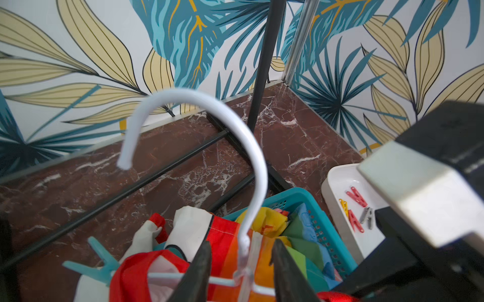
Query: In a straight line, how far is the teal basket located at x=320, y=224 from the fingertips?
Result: The fingertips are 30.7 cm from the teal basket located at x=320, y=224.
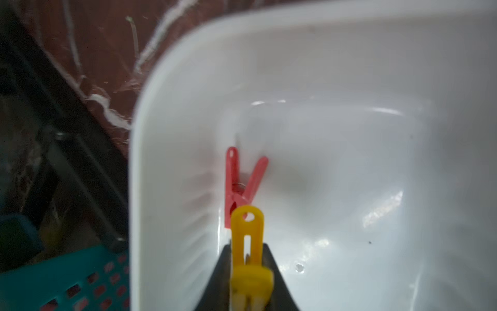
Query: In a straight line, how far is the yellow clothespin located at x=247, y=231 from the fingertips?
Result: The fingertips are 2.4 cm from the yellow clothespin located at x=247, y=231.
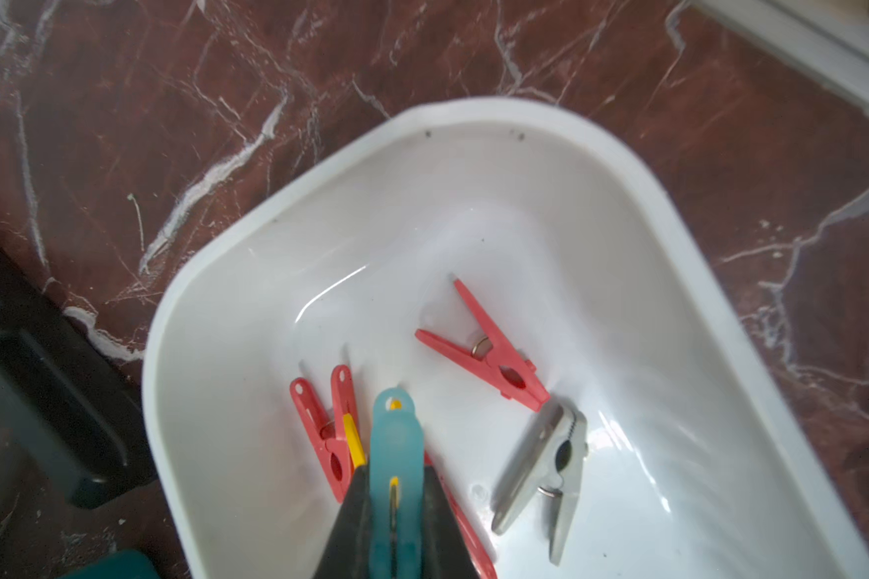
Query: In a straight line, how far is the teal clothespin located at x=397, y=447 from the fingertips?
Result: The fingertips are 2.2 cm from the teal clothespin located at x=397, y=447.
